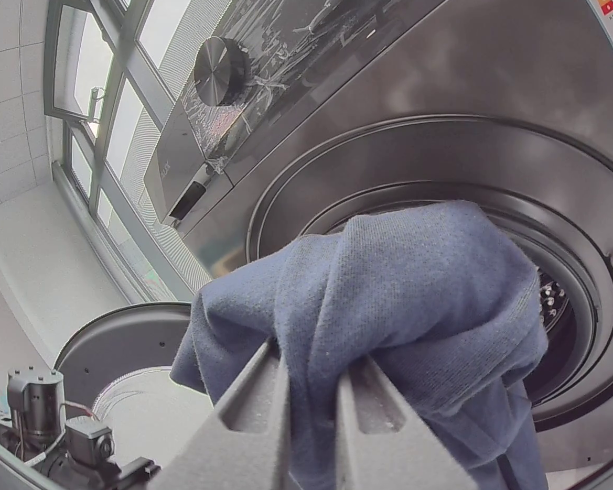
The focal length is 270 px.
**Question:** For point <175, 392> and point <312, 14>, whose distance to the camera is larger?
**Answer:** Comparing point <175, 392> with point <312, 14>, the object at greater depth is point <175, 392>.

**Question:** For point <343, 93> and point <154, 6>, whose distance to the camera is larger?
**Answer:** Comparing point <343, 93> with point <154, 6>, the object at greater depth is point <154, 6>.

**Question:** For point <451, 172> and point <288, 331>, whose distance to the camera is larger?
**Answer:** Comparing point <451, 172> with point <288, 331>, the object at greater depth is point <451, 172>.

